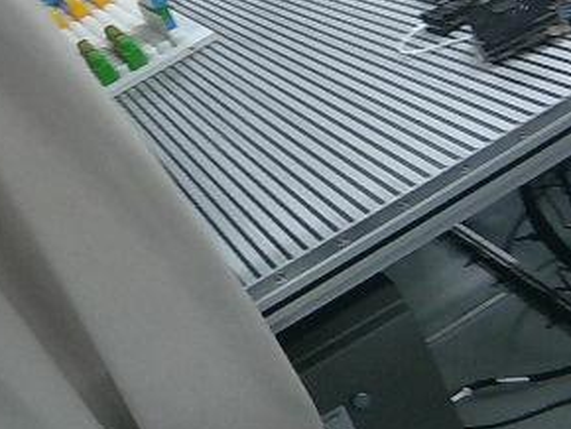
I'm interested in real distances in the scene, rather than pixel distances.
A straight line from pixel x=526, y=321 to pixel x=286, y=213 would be 36.4 in long.
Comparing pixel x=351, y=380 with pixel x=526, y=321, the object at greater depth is pixel x=526, y=321.
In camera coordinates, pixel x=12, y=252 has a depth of 33.6 in.
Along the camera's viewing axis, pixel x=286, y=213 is 42.2 in out.
